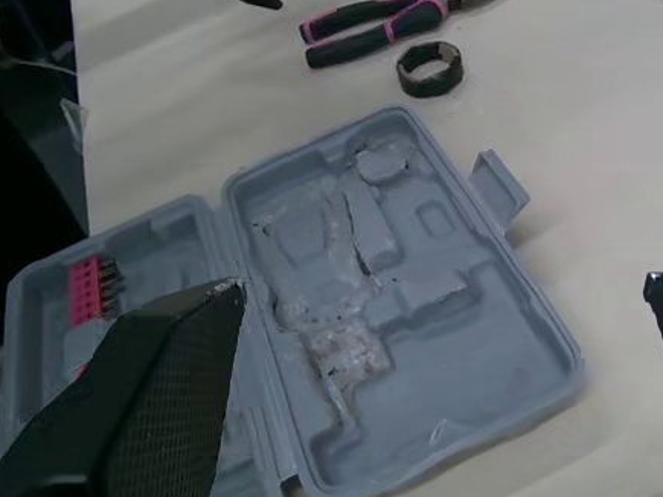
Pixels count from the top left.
Operator: What depth would a depth sensor at the camera report for the surface at [493, 354]? Roughly is fine. Spell it out.
Robot: Twenty-five centimetres
Operator: Give the 3D distance separating the surface at [546, 494] and the surface at [470, 406]. Roughly is fine. Spell it out.
Robot: Four centimetres
Operator: Camera-to-surface at [275, 55] range? Roughly is fine. Spell it out.
Robot: Forty-five centimetres
Operator: Measure the straight-line distance from the surface at [493, 354] to the surface at [208, 46]. Roughly is fine. Spell it out.
Robot: Thirty-five centimetres
Operator: How far off is the surface at [275, 55] from the surface at [544, 355]? Roughly is fine. Spell it out.
Robot: Thirty-one centimetres
